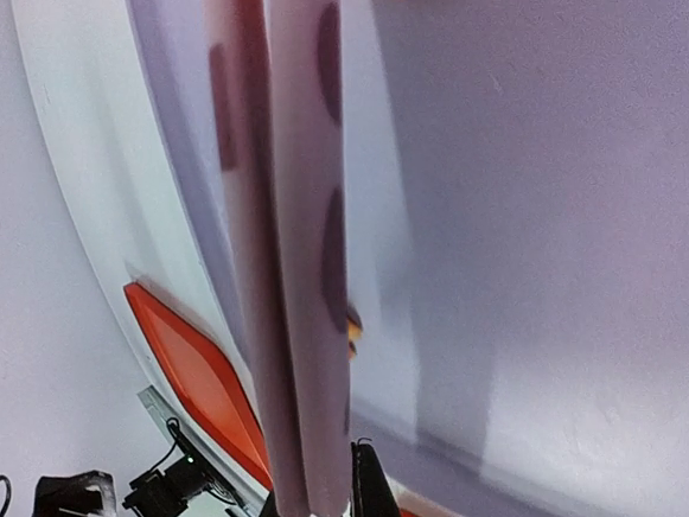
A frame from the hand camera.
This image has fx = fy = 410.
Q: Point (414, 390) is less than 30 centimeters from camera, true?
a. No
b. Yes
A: b
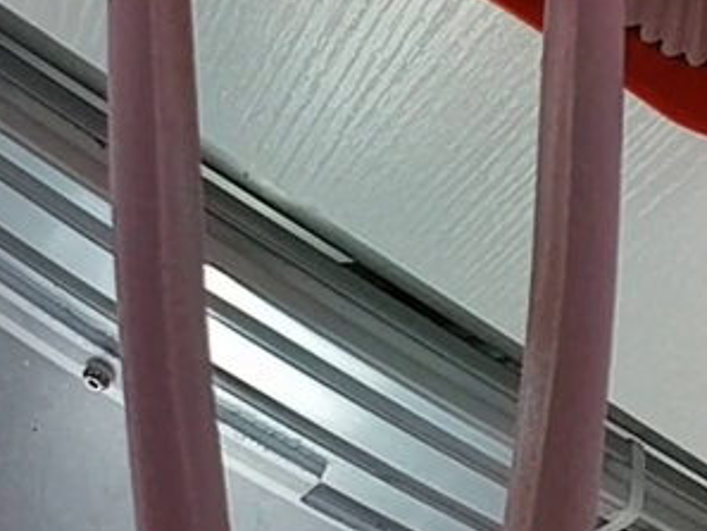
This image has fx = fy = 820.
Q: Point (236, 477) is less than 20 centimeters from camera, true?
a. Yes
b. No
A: b
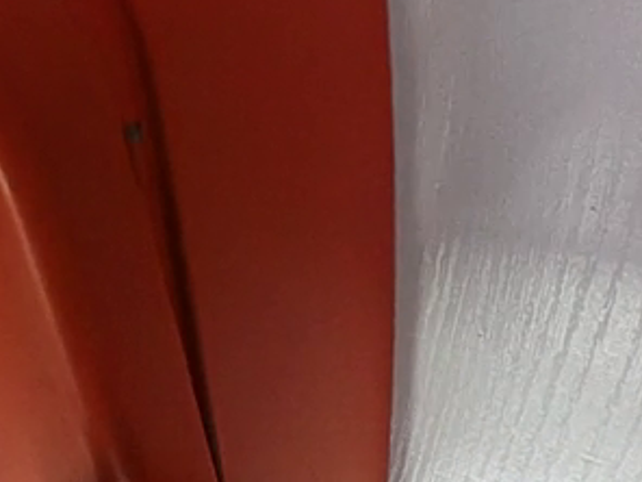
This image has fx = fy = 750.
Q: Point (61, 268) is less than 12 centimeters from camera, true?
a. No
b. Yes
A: b
